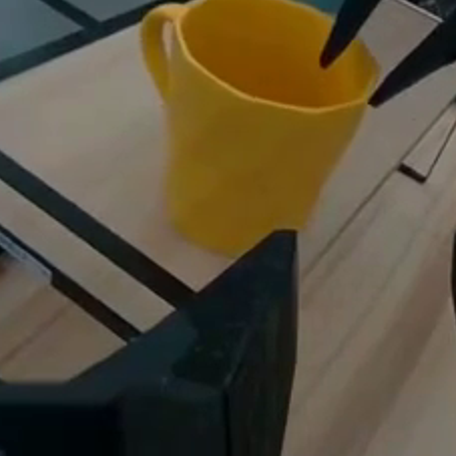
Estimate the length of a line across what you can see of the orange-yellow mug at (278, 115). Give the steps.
Physical size ≈ 8.5 cm
Edges: (170, 133), (364, 102)
Size in pixels = sqrt((364 - 170)^2 + (133 - 102)^2) = 196 px
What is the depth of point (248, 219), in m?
0.29
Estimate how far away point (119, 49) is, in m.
0.41
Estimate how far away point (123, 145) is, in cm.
34.5
